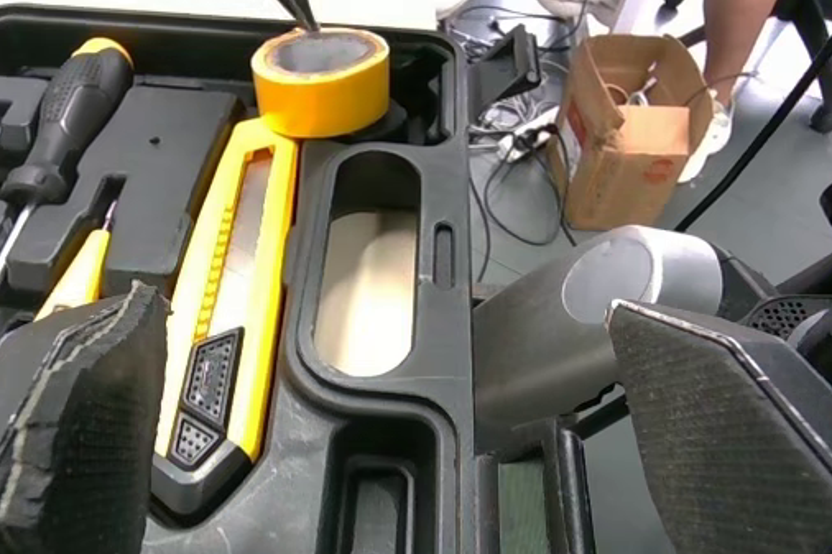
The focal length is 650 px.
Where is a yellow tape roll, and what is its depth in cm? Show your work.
Location: (321, 102)
Opposite edges: (255, 83), (388, 83)
Span in pixels = 388 − 255 = 133 px
Real span ≈ 4.5 cm
Distance = focal length × real span / span in pixels = 650 × 4.5 / 133 = 22.0 cm
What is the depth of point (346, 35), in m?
0.225
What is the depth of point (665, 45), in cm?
109.5
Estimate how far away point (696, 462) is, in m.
0.078
